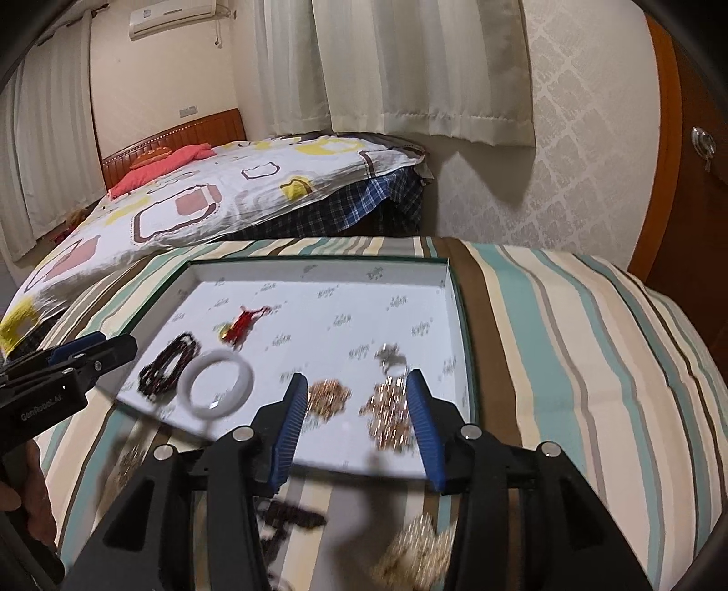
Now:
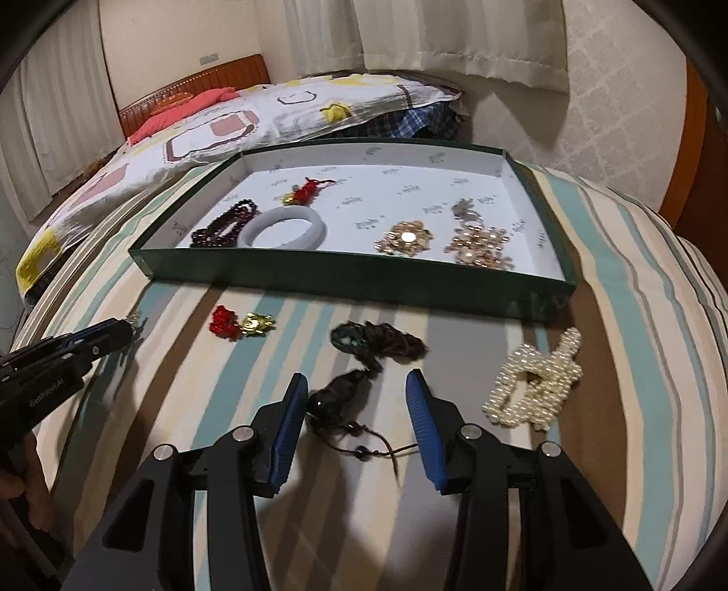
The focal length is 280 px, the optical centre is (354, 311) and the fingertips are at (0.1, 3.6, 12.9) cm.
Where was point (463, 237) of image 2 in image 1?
[378, 399]
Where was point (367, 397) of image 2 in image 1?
[277, 553]
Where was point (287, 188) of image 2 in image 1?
[227, 314]
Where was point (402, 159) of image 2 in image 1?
[339, 276]
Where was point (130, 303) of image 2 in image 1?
[94, 430]
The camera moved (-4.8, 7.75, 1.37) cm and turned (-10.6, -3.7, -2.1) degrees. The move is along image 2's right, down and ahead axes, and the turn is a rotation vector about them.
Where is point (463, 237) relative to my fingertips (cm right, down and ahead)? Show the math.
In image 1: (378, 399)
Lens distortion: too large to triangulate
Depth by eye ≈ 17.7 cm
Right of the camera ≈ 7.5 cm
Down from the camera ≈ -5.2 cm
From the fingertips = (right, down, depth) − fingertips = (7.5, -5.2, 17.7) − (0.1, 3.6, 12.9) = (7.4, -8.8, 4.8) cm
Between the fingers? no
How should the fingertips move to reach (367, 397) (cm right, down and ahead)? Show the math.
In image 1: (277, 553)
Lens distortion: too large to triangulate
Depth by eye ≈ 12.6 cm
Right of the camera = (x − centre x) × depth / focal length = (367 − 354) × 12.6 / 280 = 0.6 cm
Down from the camera = (y − centre y) × depth / focal length = (397 − 311) × 12.6 / 280 = 3.9 cm
From the fingertips = (right, down, depth) − fingertips = (0.6, 3.9, 12.6) − (0.1, 3.6, 12.9) = (0.5, 0.3, -0.3) cm
Between the fingers? yes
